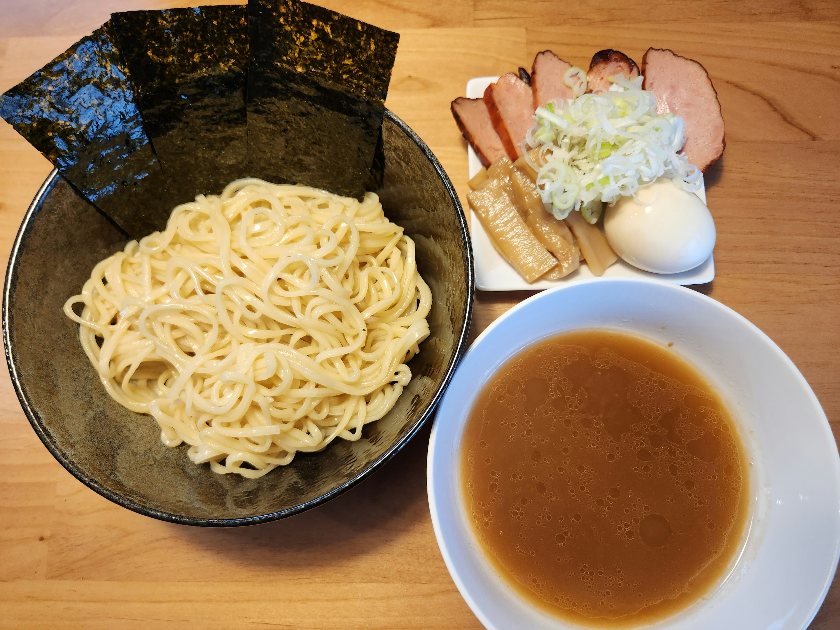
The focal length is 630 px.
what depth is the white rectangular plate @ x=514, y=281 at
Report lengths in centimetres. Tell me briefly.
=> 32.0 cm or so.
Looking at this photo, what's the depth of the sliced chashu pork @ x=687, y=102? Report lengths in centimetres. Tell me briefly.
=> 33.7 cm.
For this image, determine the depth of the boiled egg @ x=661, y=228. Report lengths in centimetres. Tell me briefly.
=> Somewhere near 30.2 cm.
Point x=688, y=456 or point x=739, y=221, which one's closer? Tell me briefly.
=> That would be point x=688, y=456.
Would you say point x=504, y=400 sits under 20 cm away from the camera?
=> No.
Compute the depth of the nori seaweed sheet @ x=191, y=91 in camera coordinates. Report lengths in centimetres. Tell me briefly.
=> The camera is 27.7 cm from the nori seaweed sheet @ x=191, y=91.
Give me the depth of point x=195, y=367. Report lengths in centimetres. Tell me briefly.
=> It's about 27.1 cm away.
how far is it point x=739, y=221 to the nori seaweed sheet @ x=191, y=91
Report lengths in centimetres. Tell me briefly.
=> 28.4 cm or so.
